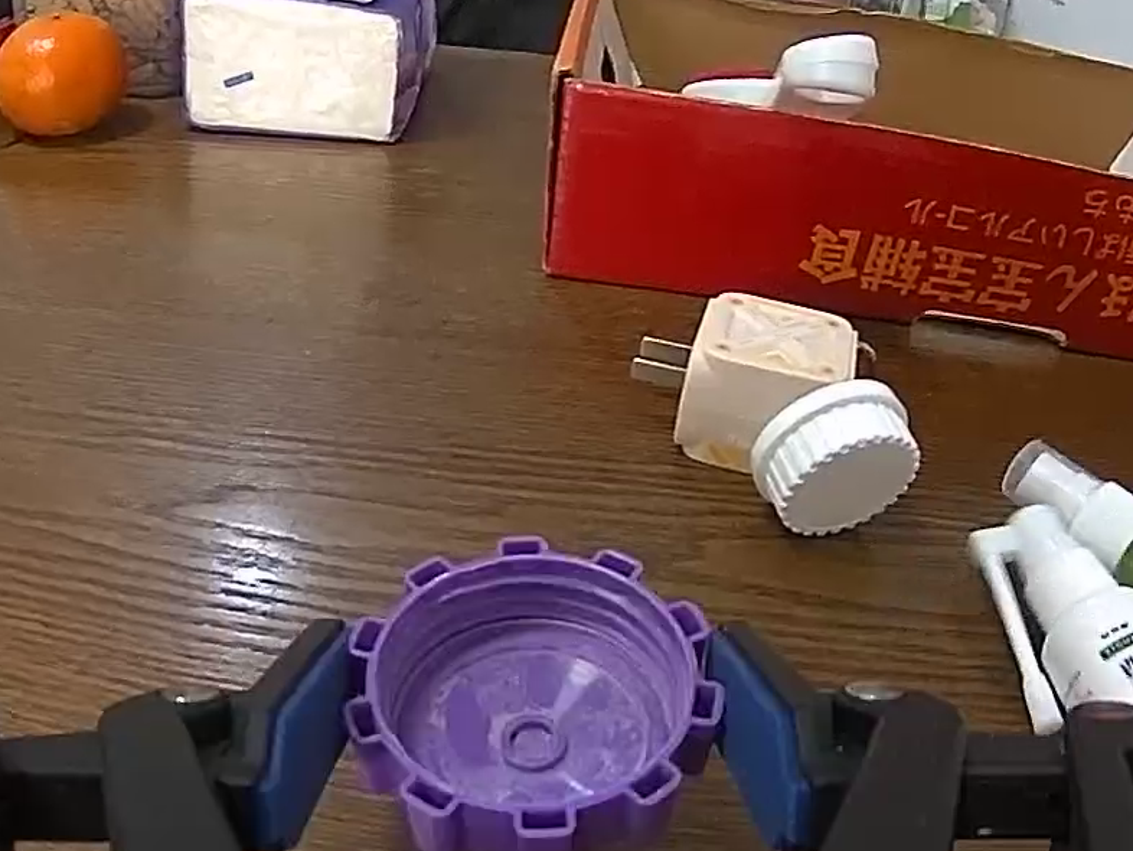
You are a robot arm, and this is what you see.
(1) Of the two objects the orange at [56, 80] and the cap at [833, 456], which is shorter lengthwise in real life?
Solution: the cap
(2) The orange at [56, 80] stays where it is. Does the cap at [833, 456] need to be moved left or right to reach it?
Solution: left
(3) With the gripper camera fixed, should the box at [1083, 202] be shifted right or left to centre it horizontally?
Solution: left
(4) Looking at the orange at [56, 80], would the cap at [833, 456] have to come closer to the camera or go farther from it to end up there?
Solution: farther
(5) Direction in the image for moving the cap at [833, 456] to the orange at [56, 80]? Answer up or down.
Solution: up
